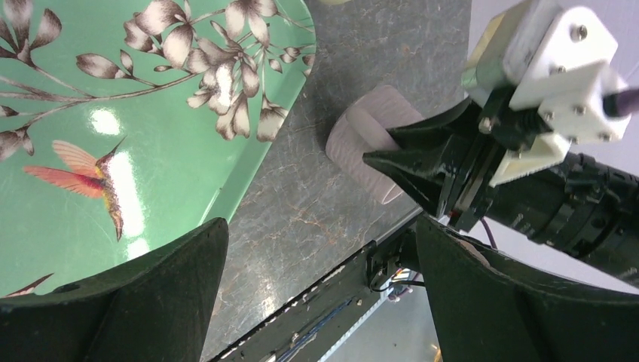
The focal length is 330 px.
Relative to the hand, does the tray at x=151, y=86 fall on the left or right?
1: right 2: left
2
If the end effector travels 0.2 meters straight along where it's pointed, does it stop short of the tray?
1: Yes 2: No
2
